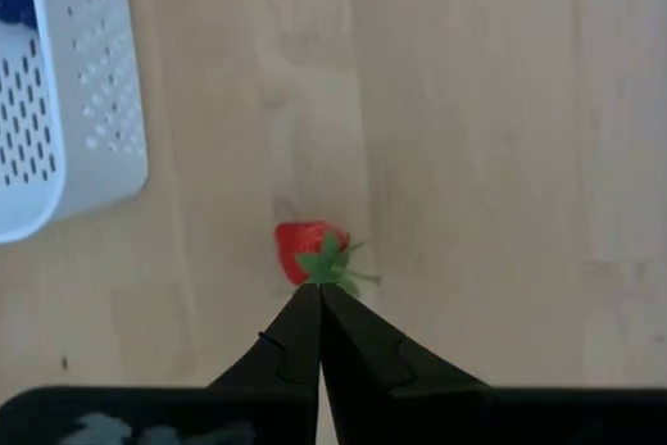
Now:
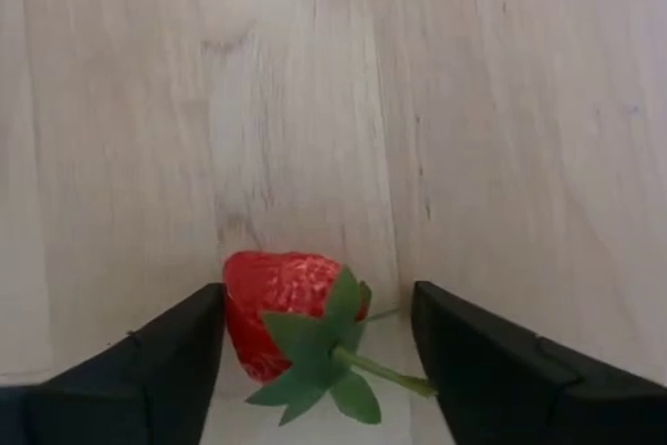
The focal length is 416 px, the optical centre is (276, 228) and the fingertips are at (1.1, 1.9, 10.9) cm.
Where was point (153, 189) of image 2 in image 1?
[238, 186]
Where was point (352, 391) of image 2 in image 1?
[346, 285]
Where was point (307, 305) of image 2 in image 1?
[315, 244]
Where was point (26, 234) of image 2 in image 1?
[175, 212]
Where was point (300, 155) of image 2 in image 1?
[317, 166]
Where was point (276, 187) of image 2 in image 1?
[304, 184]
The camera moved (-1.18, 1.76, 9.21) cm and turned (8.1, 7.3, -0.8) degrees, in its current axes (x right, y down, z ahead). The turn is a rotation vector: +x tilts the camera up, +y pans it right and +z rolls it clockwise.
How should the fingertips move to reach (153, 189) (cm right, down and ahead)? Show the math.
In image 1: (238, 186)
Lens distortion: small
Corrected for the turn = (238, 186) rotated by (-8.1, -7.3, 0.8) degrees = (184, 244)
Shift in y = 244 − 189 = 55 px
Pixels from centre = 244 − 228 = 16 px
Depth = (focal length × move down − pixels from centre × move ahead) / shift = (416 × 1.76 − 16 × 9.21) / 55 = (732.16 − 147.36) / 55 = 584.8 / 55 = 10.6 cm
Right of the camera = (x − centre x) × depth / focal length = (153 − 276) × 10.6 / 416 = -3.1 cm
Down from the camera = (y − centre y) × depth / focal length = (189 − 228) × 10.6 / 416 = -1.0 cm
Offset = (right, down, depth) − fingertips = (-3.1, -1.0, 10.6) − (1.1, 1.9, 10.9) = (-4.2, -2.9, -0.3) cm
Would the fingertips close on that exact spot? no
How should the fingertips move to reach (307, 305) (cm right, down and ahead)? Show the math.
In image 1: (315, 244)
Lens distortion: small
Corrected for the turn = (315, 244) rotated by (-8.1, -7.3, 0.8) degrees = (261, 304)
Shift in x = 261 − 307 = -46 px
Pixels from centre = 261 − 276 = -15 px
Depth = (focal length × move right − pixels from centre × move ahead) / shift = (416 × (-1.18) − (-15) × 9.21) / (-46) = (-490.88 − (-138.15)) / (-46) = -352.73 / (-46) = 7.7 cm
Right of the camera = (x − centre x) × depth / focal length = (307 − 276) × 7.7 / 416 = 0.6 cm
Down from the camera = (y − centre y) × depth / focal length = (305 − 228) × 7.7 / 416 = 1.4 cm
Offset = (right, down, depth) − fingertips = (0.6, 1.4, 7.7) − (1.1, 1.9, 10.9) = (-0.5, -0.5, -3.2) cm
Would the fingertips close on that exact spot? maybe
